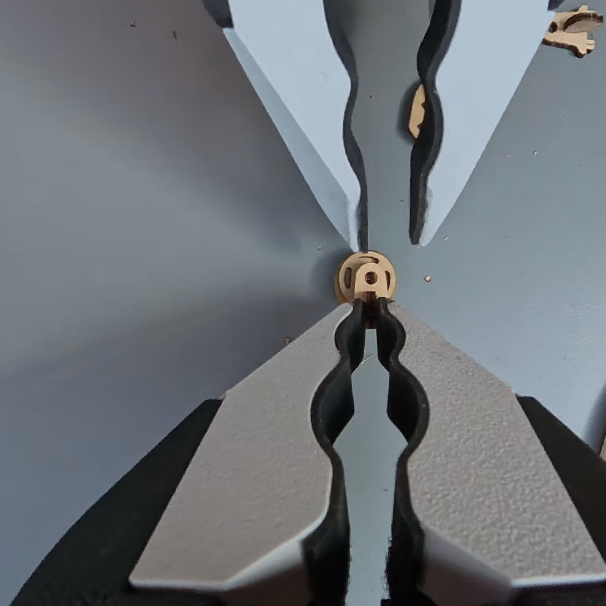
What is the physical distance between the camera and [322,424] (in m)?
0.096

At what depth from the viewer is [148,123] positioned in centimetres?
18.3

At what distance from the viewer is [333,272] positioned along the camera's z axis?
0.174 m

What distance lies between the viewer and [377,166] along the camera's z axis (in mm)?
176

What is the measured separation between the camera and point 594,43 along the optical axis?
0.169 metres

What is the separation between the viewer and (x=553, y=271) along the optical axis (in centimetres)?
16.8

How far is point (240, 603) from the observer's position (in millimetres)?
60
